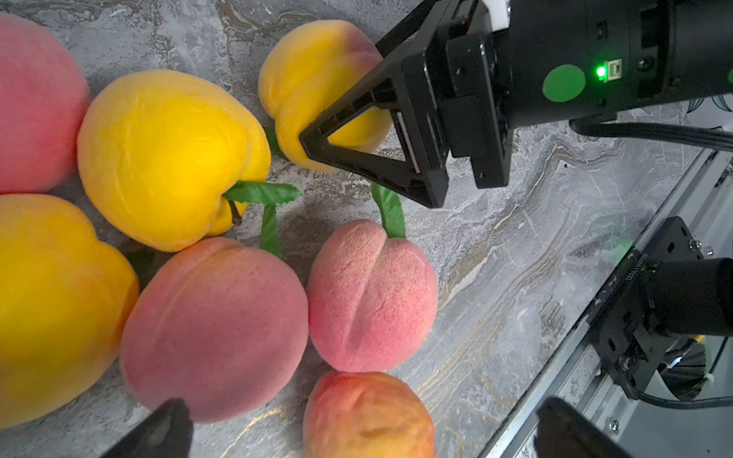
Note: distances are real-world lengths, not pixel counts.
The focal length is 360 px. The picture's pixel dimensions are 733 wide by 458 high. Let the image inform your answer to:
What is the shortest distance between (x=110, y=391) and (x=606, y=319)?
1.193 ft

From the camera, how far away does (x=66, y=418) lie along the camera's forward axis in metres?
0.176

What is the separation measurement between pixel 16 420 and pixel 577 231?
0.387 m

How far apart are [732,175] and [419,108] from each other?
1.792 ft

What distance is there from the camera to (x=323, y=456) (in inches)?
6.90

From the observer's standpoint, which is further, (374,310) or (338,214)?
(338,214)

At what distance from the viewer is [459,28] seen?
15.0 centimetres

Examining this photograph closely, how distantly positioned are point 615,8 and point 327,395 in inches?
7.95

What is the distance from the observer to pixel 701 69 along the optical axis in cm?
13.0

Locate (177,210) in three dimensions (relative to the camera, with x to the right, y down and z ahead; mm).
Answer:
(-80, -8, 153)

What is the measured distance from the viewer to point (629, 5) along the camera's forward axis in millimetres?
131

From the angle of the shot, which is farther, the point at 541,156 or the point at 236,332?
the point at 541,156

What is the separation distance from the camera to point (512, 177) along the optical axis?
317 millimetres

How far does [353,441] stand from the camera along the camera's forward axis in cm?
17.3

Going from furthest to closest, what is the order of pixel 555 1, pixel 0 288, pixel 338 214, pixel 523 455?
pixel 523 455, pixel 338 214, pixel 555 1, pixel 0 288

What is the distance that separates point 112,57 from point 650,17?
0.860 ft

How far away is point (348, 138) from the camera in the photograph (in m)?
0.192

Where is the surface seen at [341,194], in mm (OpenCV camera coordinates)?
(-17, -23, 250)

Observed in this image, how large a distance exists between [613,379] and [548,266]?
0.357 feet

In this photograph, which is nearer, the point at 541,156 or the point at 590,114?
the point at 590,114

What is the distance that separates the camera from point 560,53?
0.143 meters

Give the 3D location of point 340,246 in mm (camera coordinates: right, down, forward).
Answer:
(-14, 8, 187)

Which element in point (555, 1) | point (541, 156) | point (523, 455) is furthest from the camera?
point (541, 156)
